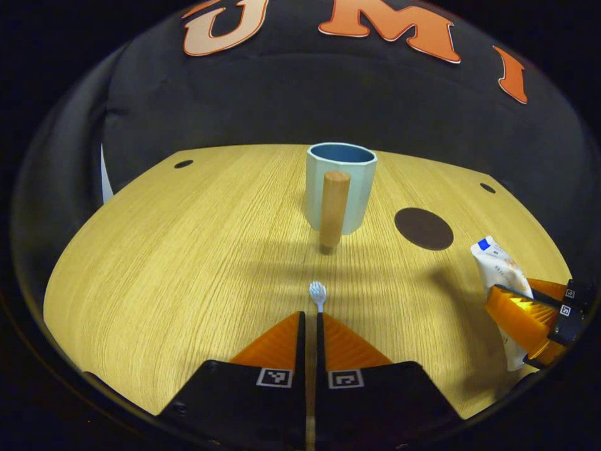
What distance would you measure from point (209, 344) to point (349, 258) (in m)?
0.174

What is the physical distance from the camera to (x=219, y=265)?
206 mm

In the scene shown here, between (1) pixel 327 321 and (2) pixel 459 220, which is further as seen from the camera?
(2) pixel 459 220

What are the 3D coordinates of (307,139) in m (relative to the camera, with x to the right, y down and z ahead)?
(0.016, -0.272, 0.515)

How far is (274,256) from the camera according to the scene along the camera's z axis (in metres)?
0.214

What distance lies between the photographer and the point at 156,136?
1.706ft

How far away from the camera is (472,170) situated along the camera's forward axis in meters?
0.464

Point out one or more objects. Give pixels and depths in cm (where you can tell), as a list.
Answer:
- wooden handle (333, 210): 17.3 cm
- dark round coaster (424, 228): 24.5 cm
- white toothbrush (318, 292): 17.4 cm
- wooden desktop (175, 263): 20.3 cm
- toothpaste (498, 269)

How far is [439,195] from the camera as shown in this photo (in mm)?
321

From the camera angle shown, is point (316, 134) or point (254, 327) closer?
point (254, 327)

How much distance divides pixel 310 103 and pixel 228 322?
0.536 metres

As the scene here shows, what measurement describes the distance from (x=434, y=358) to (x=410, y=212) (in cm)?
23.7

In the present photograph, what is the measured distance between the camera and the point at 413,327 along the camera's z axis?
0.141 m

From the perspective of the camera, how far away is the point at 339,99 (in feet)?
1.325

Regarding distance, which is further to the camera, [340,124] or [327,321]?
[340,124]

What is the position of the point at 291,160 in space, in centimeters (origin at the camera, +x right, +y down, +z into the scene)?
(-2.2, -16.8, 43.0)

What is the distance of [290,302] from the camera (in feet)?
0.559

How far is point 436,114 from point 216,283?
2.118 feet
